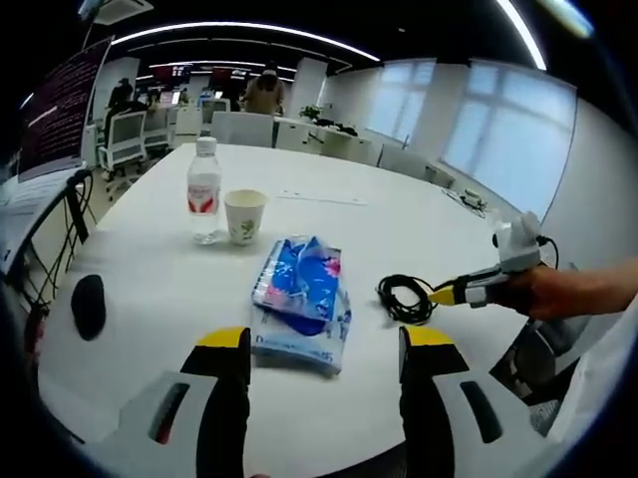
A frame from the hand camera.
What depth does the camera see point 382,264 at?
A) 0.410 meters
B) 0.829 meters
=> A
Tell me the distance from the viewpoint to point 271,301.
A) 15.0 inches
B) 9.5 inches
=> B
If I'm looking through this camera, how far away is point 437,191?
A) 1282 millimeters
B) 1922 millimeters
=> A
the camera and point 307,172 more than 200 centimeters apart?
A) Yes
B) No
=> B
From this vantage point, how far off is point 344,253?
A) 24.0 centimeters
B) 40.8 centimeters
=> B
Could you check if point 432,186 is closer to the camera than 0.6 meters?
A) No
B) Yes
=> A
